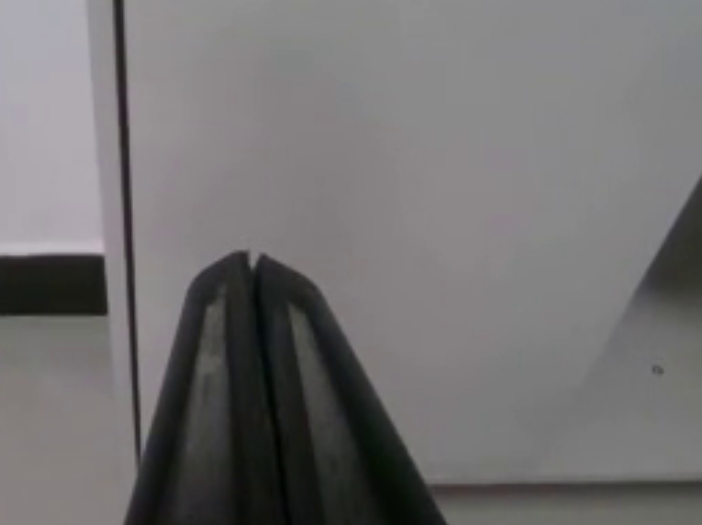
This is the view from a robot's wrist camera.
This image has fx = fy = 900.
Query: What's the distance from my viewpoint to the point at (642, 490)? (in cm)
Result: 60.5 centimetres
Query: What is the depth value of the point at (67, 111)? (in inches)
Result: 20.4 inches
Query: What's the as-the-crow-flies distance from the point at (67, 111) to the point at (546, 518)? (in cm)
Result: 39.4 centimetres
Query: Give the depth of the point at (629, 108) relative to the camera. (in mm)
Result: 307 millimetres
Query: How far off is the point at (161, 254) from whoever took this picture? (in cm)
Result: 31.5 centimetres
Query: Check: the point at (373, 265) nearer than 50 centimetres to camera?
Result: Yes
